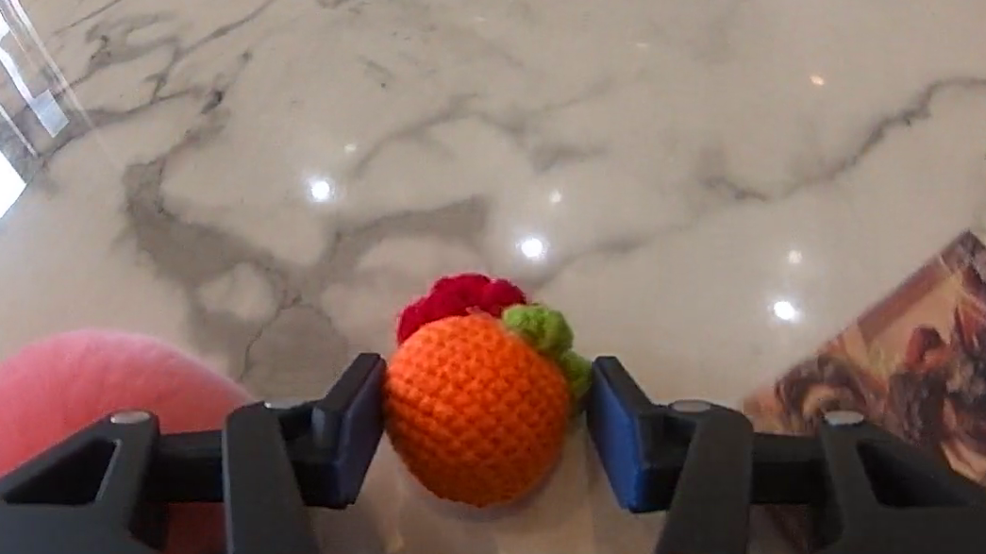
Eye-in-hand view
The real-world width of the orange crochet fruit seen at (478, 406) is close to 0.035 meters.
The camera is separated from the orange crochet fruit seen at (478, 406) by 0.116 meters.
